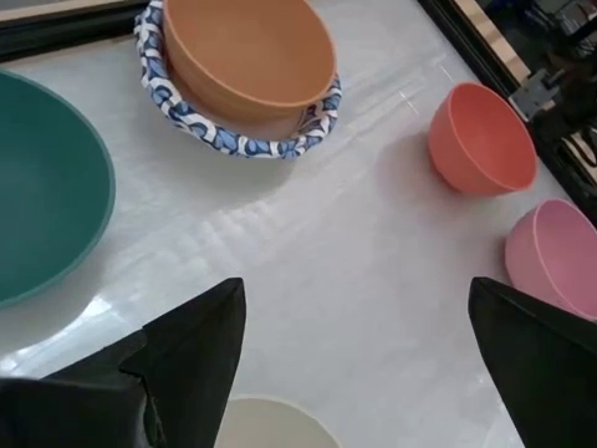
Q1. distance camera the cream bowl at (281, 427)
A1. Around 270 millimetres

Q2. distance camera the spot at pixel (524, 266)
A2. Around 463 millimetres

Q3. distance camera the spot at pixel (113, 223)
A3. Around 326 millimetres

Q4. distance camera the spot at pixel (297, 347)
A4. Around 353 millimetres

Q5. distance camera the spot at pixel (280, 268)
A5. Around 376 millimetres

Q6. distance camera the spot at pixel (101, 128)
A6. Around 352 millimetres

